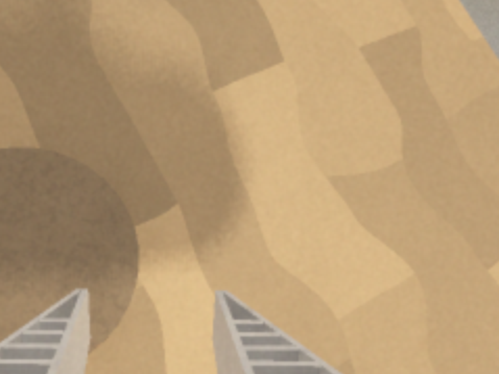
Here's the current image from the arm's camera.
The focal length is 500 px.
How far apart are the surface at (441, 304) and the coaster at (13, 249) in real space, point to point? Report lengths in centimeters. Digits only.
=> 18.4
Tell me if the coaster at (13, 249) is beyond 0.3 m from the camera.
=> no
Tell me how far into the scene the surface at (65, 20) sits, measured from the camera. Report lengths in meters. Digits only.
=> 0.231
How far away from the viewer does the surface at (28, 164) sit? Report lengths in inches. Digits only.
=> 7.7
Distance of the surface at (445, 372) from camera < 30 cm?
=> yes
